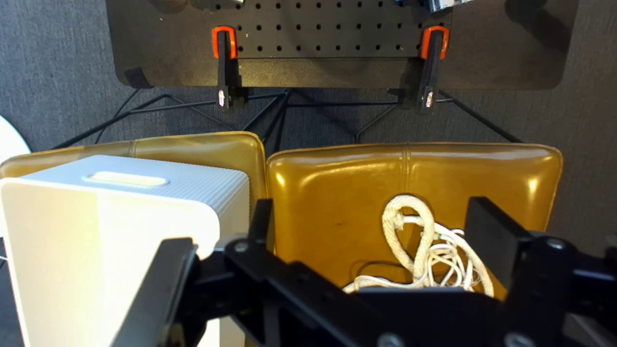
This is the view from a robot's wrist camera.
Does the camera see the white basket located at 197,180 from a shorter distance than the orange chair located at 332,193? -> yes
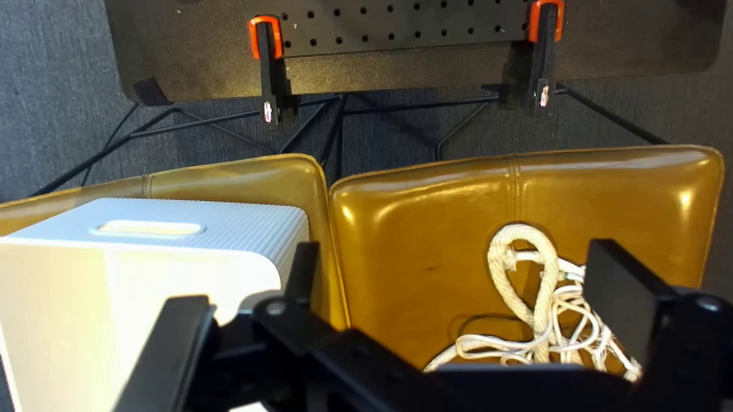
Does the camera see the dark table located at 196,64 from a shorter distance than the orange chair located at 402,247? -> yes
